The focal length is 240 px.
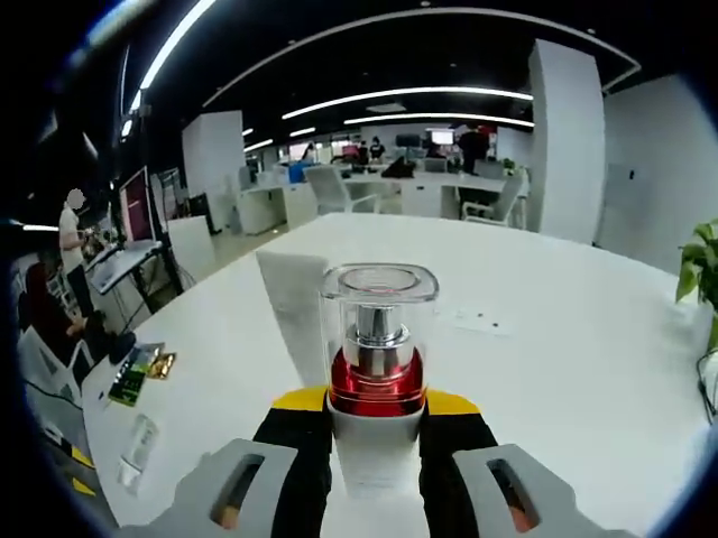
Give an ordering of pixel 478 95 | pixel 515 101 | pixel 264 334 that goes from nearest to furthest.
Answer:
pixel 264 334 < pixel 515 101 < pixel 478 95

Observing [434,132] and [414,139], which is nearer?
[434,132]

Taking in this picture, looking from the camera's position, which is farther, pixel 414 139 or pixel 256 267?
pixel 414 139

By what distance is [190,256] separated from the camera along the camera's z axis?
1.527 m

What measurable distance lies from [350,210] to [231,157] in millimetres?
3434

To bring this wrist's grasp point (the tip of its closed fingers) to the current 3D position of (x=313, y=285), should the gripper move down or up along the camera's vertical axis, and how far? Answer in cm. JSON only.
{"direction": "up", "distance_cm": 5.3}

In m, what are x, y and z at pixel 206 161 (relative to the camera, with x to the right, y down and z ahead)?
(-2.944, -2.118, 3.026)

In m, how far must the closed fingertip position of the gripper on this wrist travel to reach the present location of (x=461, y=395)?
0.164

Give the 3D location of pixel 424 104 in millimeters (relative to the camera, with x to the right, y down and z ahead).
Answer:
(1096, -3828, 4006)

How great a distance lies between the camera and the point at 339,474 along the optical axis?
6.63 inches

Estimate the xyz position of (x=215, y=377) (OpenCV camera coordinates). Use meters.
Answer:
(-0.228, 0.138, 0.267)

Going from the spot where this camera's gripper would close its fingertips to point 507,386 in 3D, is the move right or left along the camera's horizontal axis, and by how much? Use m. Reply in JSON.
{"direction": "right", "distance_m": 0.154}

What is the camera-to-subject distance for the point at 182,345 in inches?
12.52

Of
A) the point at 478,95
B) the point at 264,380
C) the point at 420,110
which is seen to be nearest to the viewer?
the point at 264,380

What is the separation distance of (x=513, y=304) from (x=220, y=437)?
0.494 m

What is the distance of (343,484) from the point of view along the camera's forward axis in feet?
0.520

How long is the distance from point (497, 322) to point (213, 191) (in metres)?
4.581

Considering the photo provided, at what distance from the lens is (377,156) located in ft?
16.579

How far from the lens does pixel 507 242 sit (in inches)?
25.26

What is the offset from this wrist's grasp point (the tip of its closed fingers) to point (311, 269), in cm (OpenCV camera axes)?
(-4.8, -6.3, 1.0)

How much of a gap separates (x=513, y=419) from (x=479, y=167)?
345.2 centimetres

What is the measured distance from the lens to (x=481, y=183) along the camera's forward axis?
7.208 ft

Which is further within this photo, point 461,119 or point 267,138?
point 267,138

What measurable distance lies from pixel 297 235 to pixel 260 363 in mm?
568

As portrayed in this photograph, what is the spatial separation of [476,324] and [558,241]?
0.625 m

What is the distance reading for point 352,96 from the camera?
378.4 centimetres

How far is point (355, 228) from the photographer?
815 millimetres
